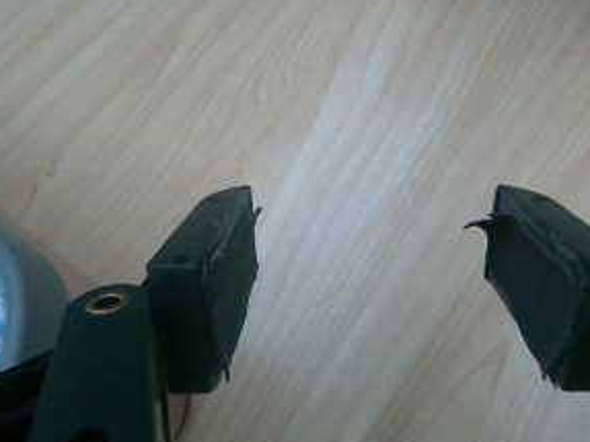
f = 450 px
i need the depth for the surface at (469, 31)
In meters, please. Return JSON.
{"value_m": 0.213}
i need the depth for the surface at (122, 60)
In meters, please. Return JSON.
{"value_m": 0.275}
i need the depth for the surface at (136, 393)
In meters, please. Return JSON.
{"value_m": 0.057}
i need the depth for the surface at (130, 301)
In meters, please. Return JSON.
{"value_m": 0.075}
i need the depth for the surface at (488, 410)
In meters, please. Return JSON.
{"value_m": 0.142}
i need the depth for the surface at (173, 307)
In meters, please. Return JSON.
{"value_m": 0.077}
